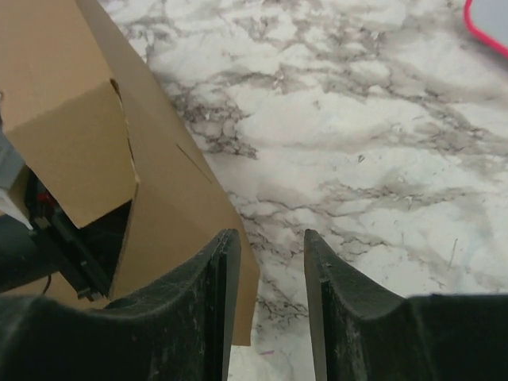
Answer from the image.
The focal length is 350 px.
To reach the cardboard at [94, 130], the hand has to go left.
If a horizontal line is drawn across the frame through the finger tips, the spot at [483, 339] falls below it.
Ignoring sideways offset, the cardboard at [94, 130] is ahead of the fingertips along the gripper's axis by 2.2 in.
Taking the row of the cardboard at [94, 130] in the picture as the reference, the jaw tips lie below it.
